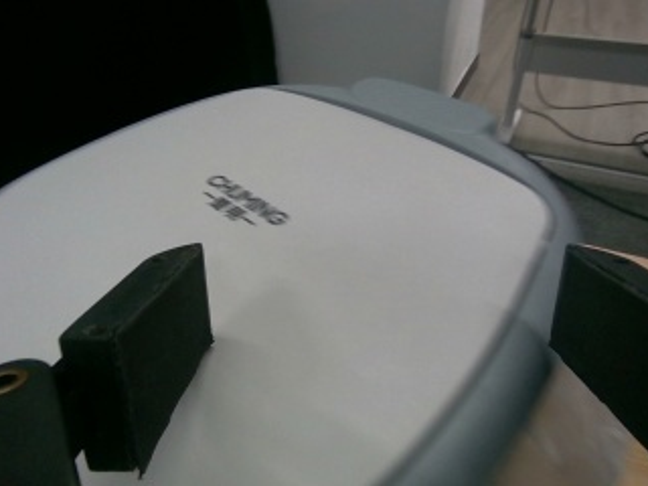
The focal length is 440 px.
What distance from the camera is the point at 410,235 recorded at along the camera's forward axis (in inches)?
5.04

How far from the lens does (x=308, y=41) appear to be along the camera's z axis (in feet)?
6.219

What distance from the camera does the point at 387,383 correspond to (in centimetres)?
9.5

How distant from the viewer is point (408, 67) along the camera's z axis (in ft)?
5.908

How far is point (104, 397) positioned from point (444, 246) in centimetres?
9.2

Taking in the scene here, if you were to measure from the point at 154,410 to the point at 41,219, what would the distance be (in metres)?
0.107

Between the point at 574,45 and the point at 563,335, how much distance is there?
1.846 metres

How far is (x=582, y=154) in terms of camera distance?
170.3 cm

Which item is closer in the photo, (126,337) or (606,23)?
(126,337)

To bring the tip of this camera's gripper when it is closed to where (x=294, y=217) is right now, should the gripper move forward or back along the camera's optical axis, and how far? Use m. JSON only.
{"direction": "forward", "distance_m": 0.026}

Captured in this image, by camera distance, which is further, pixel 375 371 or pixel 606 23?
pixel 606 23

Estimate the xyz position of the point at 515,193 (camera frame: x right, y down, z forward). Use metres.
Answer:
(0.062, -0.016, 0.139)

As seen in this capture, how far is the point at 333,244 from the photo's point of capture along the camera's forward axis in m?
0.127

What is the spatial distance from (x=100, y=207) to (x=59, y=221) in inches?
0.50

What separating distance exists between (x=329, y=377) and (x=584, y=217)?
1.609m

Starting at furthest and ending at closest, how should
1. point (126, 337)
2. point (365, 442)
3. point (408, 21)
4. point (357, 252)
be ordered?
point (408, 21) > point (357, 252) > point (365, 442) > point (126, 337)

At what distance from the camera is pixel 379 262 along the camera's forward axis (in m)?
0.121

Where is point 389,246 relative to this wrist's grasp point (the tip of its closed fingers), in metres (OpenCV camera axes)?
(0.006, -0.006, 0.014)

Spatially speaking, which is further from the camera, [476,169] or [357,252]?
[476,169]

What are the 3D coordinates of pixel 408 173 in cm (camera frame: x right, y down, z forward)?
(2.9, -2.4, 15.1)

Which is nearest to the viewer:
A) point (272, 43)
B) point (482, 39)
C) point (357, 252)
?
point (357, 252)

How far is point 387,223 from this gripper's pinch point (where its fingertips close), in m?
0.025

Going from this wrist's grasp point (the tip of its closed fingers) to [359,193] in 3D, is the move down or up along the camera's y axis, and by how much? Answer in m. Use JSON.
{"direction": "up", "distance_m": 0.023}

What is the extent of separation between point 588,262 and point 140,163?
0.152 metres

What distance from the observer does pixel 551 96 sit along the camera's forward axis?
2074 mm

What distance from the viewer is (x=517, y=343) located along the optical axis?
102 millimetres

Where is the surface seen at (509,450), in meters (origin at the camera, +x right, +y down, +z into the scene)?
(0.040, 0.045, 0.092)
